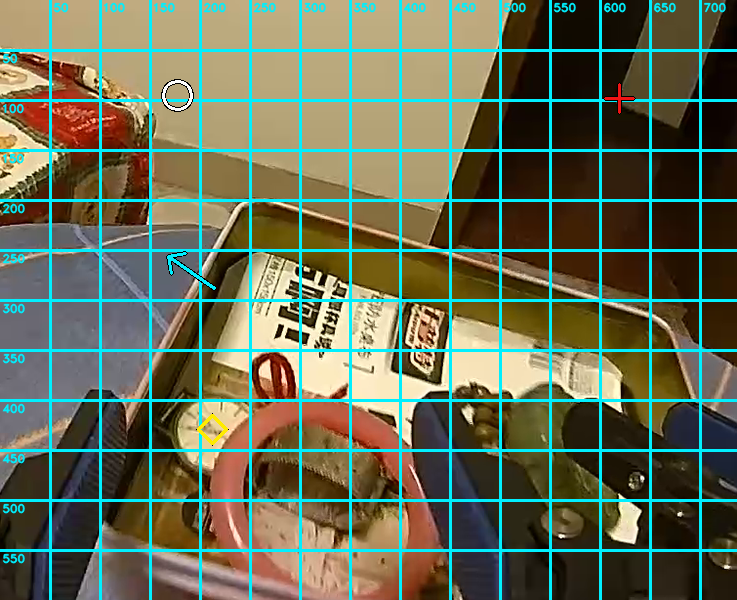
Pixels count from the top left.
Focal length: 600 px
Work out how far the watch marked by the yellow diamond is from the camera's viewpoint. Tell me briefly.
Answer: Roughly 19.1 cm from the viewpoint.
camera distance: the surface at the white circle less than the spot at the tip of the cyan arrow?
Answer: No
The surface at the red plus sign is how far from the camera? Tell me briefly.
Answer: 280.6 cm.
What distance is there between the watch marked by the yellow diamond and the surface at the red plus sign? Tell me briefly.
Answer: Looks like 313.7 cm.
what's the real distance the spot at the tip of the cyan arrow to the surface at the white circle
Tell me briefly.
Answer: I'd say 115.6 cm.
